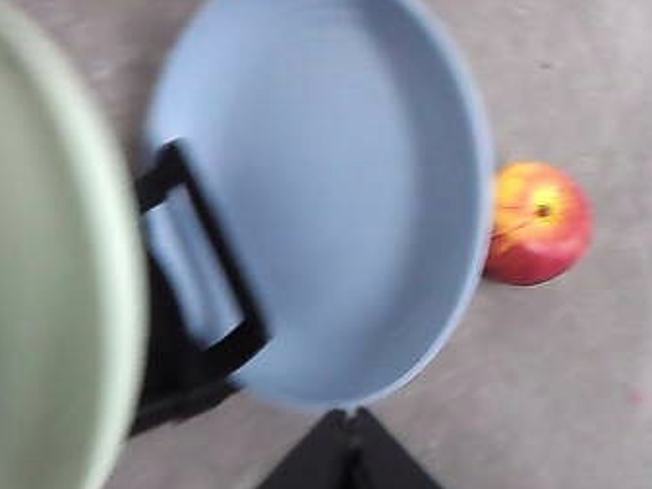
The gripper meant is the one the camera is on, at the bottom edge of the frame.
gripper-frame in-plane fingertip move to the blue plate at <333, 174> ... left: 7 mm and down: 34 mm
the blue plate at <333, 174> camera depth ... 404 mm
